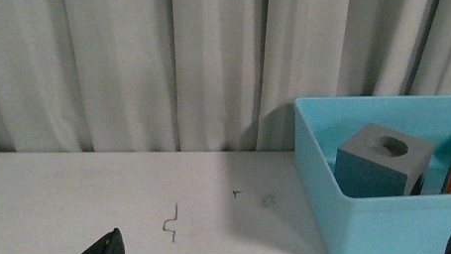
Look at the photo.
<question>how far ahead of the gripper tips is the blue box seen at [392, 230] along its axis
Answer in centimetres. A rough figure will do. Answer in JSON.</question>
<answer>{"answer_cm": 23}</answer>
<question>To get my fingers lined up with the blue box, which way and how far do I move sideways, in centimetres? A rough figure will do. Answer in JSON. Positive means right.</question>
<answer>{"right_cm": 14}</answer>
